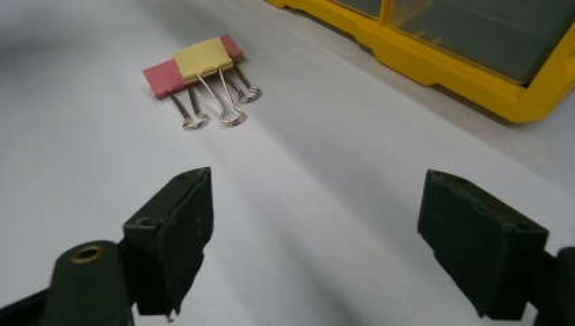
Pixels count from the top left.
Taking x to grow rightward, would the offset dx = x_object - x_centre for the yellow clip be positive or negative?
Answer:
negative
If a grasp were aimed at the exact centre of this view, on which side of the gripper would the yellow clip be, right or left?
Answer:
left
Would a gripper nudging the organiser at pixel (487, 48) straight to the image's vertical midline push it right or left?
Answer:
left
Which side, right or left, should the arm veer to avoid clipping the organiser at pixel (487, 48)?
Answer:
left
